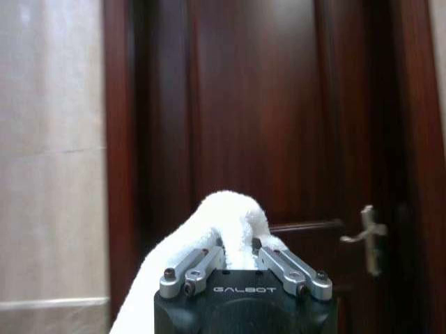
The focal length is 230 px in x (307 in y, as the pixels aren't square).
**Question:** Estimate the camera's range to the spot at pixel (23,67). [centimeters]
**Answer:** 67.0 cm

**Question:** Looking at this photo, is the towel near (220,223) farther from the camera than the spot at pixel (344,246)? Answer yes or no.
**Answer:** No

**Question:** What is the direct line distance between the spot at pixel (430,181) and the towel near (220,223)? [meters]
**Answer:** 0.582 m

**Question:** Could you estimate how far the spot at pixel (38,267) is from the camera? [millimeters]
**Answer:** 609 mm

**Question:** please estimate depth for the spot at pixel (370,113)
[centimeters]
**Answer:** 65.0 cm

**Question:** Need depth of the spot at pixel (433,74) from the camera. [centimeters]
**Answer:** 53.4 cm

